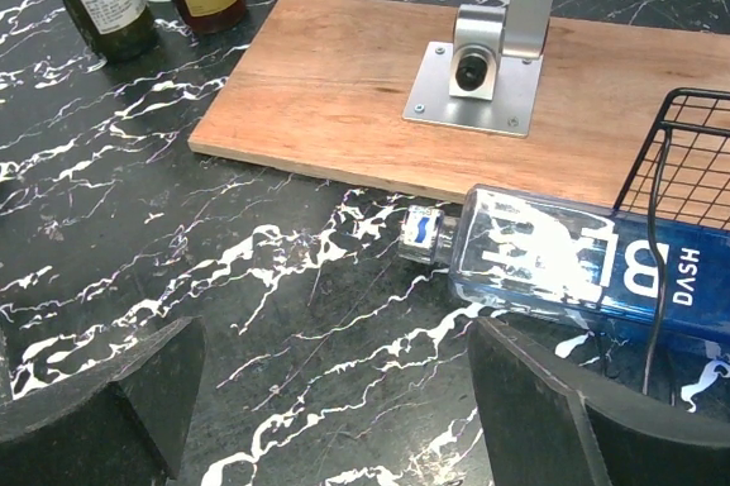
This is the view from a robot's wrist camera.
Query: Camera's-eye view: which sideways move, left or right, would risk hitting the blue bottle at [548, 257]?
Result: right
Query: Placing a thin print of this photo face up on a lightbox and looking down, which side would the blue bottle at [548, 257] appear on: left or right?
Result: right
